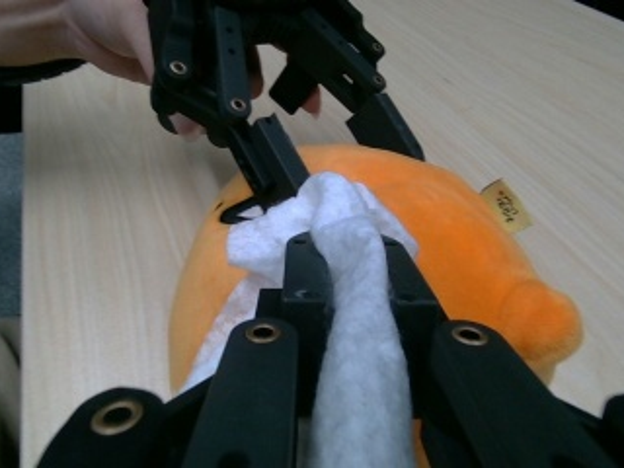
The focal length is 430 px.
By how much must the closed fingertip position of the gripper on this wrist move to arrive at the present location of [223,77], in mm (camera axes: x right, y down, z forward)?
(-36, -61, 34)

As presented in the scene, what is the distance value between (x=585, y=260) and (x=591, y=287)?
0.063ft

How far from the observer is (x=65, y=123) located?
1.065ft

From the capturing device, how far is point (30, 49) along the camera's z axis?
22.2 centimetres

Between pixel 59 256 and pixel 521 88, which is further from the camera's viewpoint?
pixel 521 88

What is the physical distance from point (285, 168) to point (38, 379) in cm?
15.3

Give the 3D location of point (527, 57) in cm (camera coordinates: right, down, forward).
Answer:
(20.7, -17.0, 41.2)

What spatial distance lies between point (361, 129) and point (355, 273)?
0.127 metres

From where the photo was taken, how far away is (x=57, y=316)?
0.688 ft

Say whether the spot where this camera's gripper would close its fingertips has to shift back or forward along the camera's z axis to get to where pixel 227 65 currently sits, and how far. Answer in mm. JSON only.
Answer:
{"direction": "forward", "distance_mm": 37}

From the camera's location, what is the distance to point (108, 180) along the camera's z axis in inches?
11.06

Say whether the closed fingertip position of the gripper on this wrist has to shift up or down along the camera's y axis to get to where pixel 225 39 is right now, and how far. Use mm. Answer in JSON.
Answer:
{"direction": "up", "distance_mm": 78}

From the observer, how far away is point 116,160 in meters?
0.295

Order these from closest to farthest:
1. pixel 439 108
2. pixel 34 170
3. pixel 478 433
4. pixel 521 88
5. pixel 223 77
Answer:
pixel 478 433
pixel 223 77
pixel 34 170
pixel 439 108
pixel 521 88

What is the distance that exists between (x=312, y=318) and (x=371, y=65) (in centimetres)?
16.2

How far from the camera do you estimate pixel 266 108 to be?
1.137 feet

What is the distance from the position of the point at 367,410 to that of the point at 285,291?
0.081 ft

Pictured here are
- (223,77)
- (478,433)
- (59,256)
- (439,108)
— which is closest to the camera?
(478,433)

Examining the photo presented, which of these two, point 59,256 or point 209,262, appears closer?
point 209,262

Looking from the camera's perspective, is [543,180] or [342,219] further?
[543,180]

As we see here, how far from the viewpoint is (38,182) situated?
0.912 feet

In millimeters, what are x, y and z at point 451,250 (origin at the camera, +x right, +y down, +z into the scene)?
(36, 4, 111)

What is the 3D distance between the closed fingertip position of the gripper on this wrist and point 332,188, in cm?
2.1

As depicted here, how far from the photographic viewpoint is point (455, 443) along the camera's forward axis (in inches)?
2.30

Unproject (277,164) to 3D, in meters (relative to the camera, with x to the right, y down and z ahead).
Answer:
(-0.012, -0.023, 0.143)

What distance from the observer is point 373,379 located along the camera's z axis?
6.7 cm

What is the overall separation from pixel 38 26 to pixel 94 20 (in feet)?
0.143
